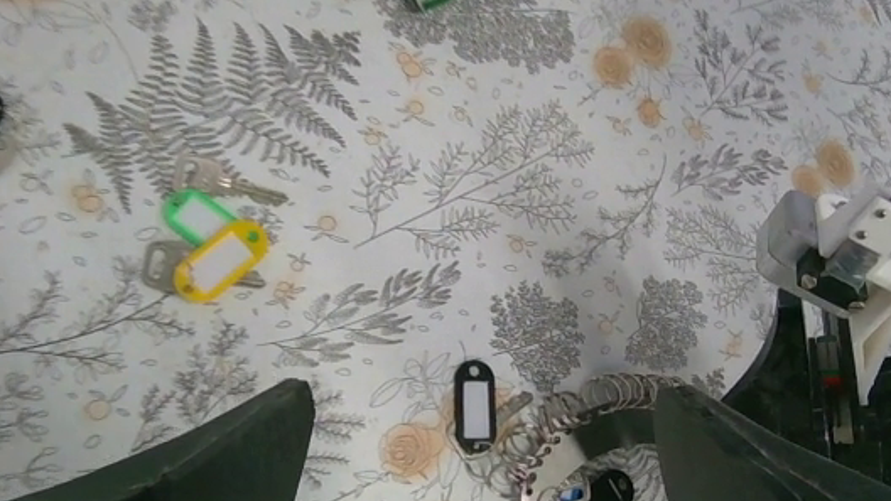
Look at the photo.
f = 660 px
- Is the yellow tag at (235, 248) narrow enough to fit between fingers with a 1 centimetre opening? Answer yes or no.
- No
- Tell me whether the yellow tag needs to go down or up in the image to reach the key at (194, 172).
- Up
